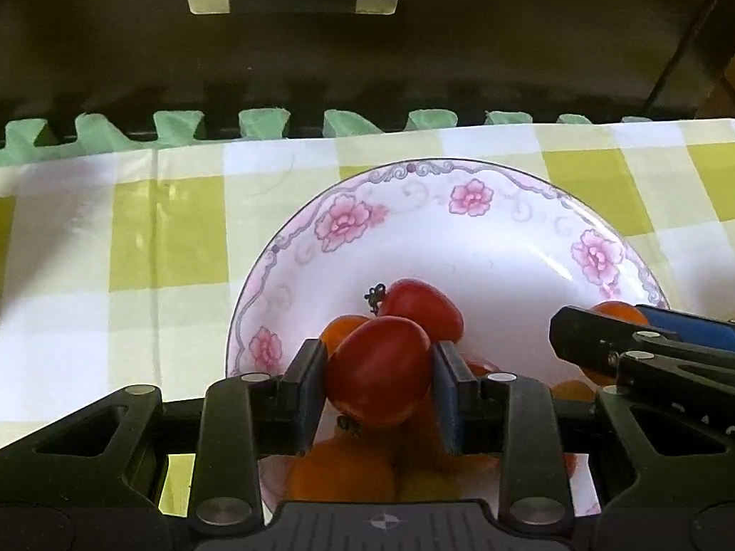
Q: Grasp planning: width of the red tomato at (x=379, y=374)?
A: Close to 2.7 centimeters.
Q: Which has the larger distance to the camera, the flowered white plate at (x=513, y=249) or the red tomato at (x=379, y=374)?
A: It's the flowered white plate.
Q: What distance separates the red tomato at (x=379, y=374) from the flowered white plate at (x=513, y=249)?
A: My estimate is 12.2 centimeters.
